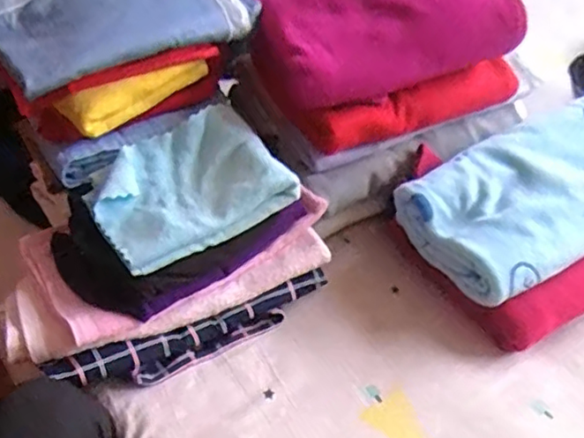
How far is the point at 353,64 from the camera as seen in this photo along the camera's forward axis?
663 millimetres

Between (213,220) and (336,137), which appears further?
(336,137)

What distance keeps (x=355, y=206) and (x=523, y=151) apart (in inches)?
7.71

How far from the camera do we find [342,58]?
661mm

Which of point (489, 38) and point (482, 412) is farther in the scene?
point (489, 38)

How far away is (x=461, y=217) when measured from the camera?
699 millimetres

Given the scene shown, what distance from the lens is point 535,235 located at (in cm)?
66.2

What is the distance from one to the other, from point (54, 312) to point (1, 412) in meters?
0.122

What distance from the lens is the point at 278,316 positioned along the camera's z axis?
69.1 centimetres

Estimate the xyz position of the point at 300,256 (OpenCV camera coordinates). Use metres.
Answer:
(0.008, 0.043, 0.693)

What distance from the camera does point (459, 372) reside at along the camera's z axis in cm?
65.6

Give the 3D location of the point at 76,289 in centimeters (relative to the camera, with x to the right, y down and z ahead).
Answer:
(-22.7, 7.4, 62.5)

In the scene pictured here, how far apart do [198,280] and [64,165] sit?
0.198 meters

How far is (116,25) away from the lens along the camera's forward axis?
2.225 feet

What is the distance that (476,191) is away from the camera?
71.7 centimetres

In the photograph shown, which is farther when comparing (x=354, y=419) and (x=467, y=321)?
(x=467, y=321)

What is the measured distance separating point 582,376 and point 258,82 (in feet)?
1.563

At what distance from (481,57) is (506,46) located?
0.030 meters

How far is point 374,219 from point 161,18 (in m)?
0.341

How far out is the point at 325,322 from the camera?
26.98 inches

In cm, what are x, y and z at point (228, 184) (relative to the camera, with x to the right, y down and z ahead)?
(-6.8, -3.6, 65.4)
